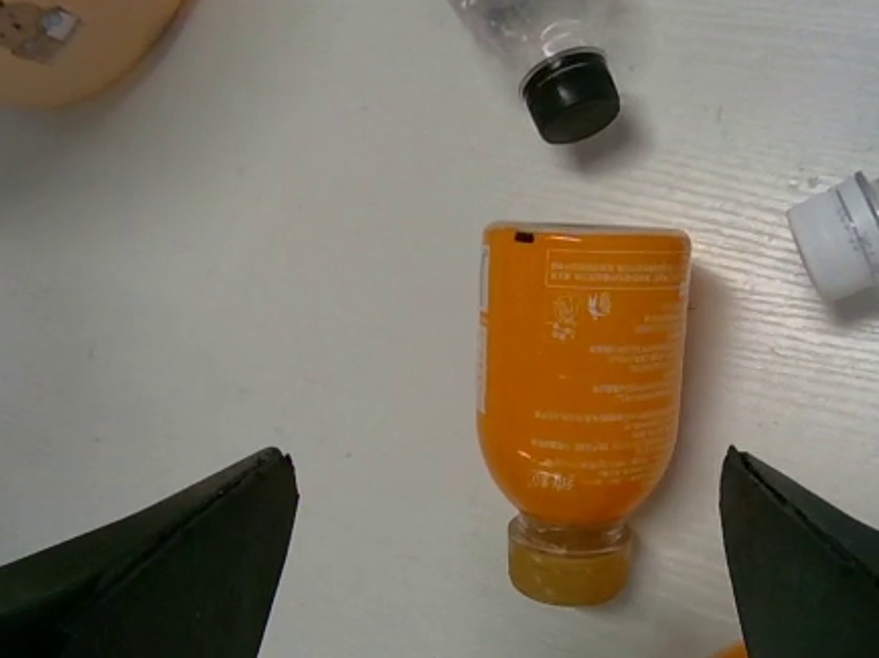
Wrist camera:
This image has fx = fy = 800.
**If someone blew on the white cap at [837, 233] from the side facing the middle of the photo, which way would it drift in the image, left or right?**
right

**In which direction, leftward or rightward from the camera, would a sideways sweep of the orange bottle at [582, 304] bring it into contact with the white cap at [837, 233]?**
rightward

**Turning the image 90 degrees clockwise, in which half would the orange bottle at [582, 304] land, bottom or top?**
bottom

